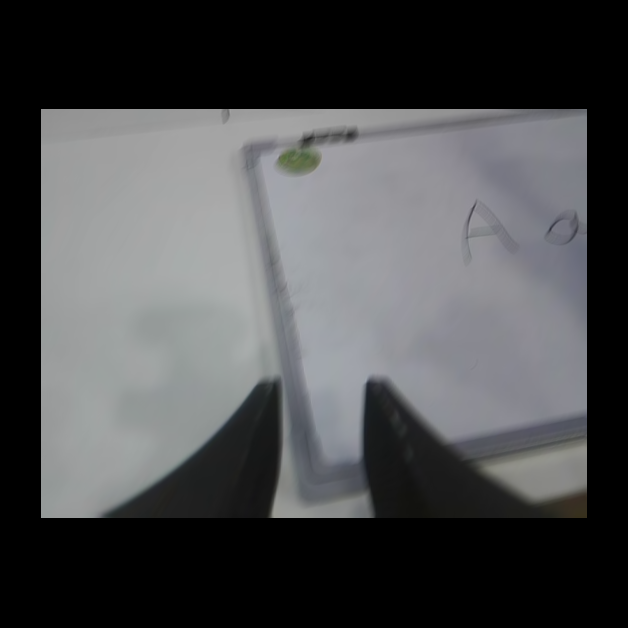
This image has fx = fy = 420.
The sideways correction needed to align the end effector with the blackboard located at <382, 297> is 0.060 meters to the right.
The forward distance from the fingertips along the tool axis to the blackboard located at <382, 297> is 0.264 meters.
